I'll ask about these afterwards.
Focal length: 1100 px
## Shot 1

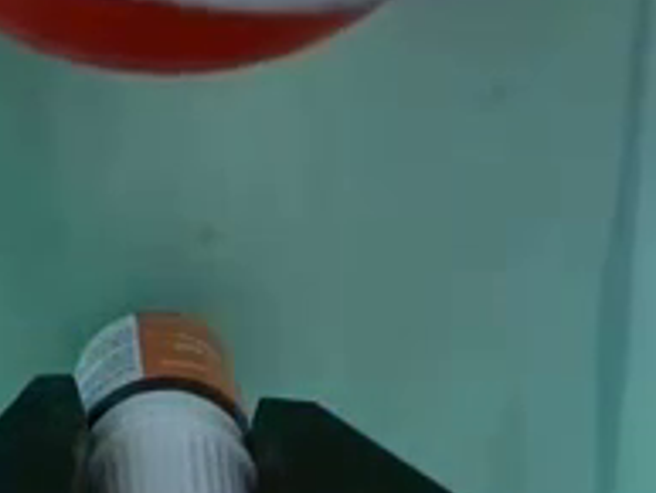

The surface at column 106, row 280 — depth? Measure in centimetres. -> 12.8
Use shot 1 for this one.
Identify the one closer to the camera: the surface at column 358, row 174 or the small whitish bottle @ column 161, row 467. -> small whitish bottle @ column 161, row 467
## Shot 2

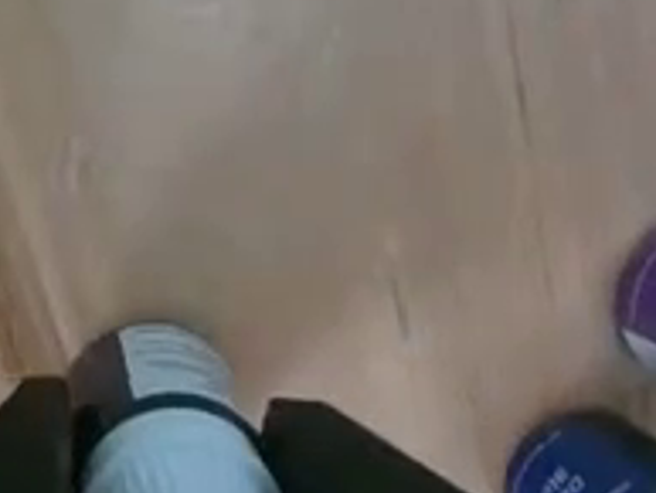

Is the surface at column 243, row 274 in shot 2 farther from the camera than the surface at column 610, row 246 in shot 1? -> No.
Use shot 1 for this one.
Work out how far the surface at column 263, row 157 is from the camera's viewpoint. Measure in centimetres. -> 13.1
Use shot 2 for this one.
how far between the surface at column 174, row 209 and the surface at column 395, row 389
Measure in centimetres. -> 3.3
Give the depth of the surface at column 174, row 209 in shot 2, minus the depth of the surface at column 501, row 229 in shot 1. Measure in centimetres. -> -2.6
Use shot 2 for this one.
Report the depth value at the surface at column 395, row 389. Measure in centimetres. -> 12.8
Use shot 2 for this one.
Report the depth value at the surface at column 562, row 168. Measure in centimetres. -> 12.8
